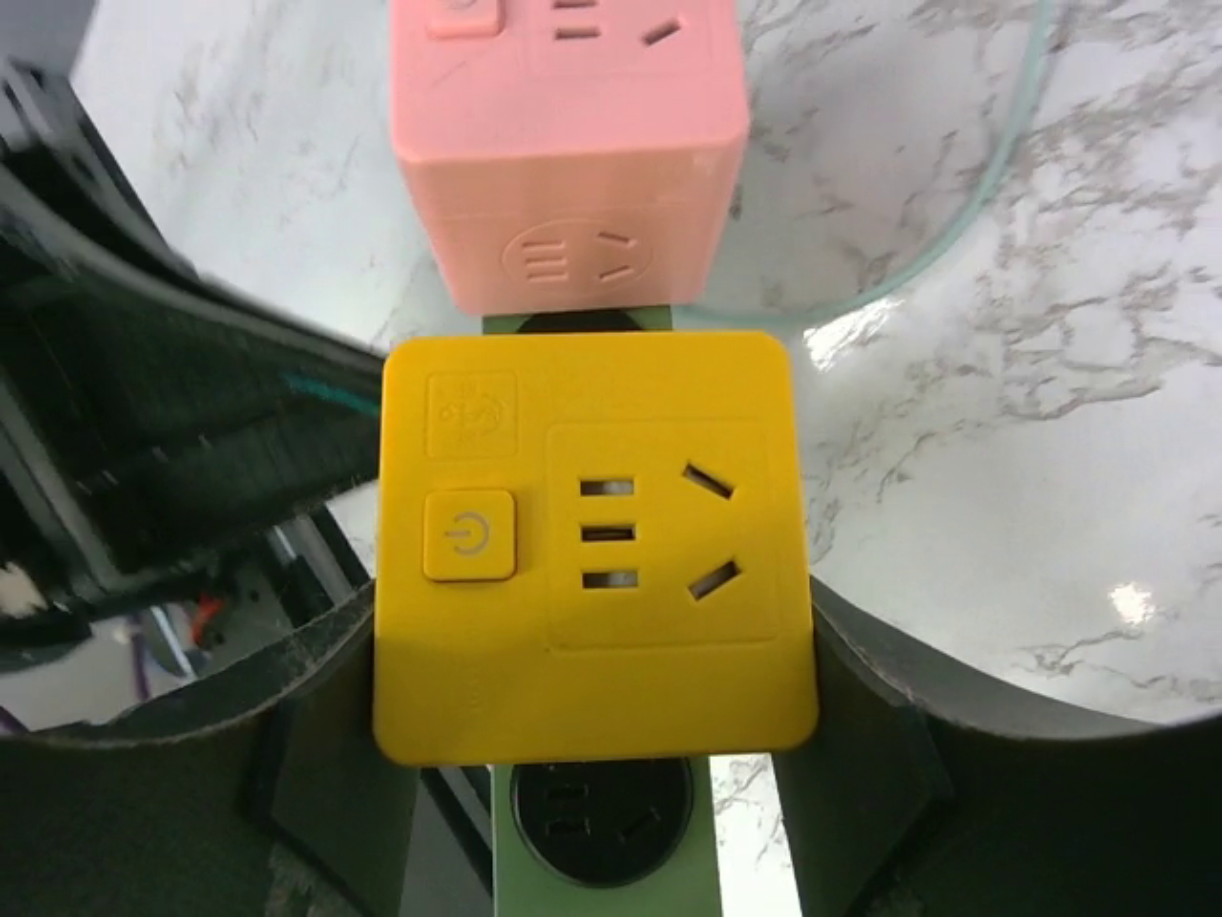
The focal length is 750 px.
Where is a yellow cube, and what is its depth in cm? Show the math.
Location: (592, 545)
Endpoints: (592, 333), (596, 761)
Span in the image = sqrt((596 - 592)^2 + (761 - 333)^2) = 428 px
Real span ≈ 5.9 cm
Depth = focal length * real span / span in the image = 750 * 5.9 / 428 = 10.3 cm
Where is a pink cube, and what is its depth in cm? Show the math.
Location: (568, 153)
Endpoints: (398, 158), (741, 158)
Span in the image = 741 - 398 = 343 px
Real span ≈ 5.2 cm
Depth = focal length * real span / span in the image = 750 * 5.2 / 343 = 11.4 cm
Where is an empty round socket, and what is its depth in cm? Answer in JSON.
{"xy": [602, 826], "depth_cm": 13.0}
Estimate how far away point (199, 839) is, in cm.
6.0
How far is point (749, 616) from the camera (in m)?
0.10
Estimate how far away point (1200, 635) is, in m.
0.18
